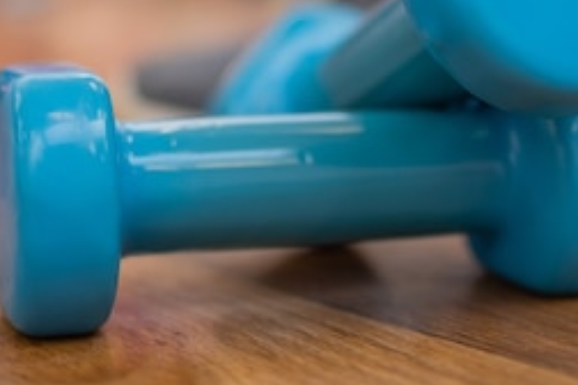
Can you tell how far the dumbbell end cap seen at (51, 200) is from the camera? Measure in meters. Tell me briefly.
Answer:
The depth is 0.504 m.
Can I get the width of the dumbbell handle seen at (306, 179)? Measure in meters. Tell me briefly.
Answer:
Around 0.032 m, I'd say.
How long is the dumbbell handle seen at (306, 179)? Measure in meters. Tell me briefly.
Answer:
Somewhere around 0.095 m.
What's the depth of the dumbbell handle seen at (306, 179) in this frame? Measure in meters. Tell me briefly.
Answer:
0.540 m.
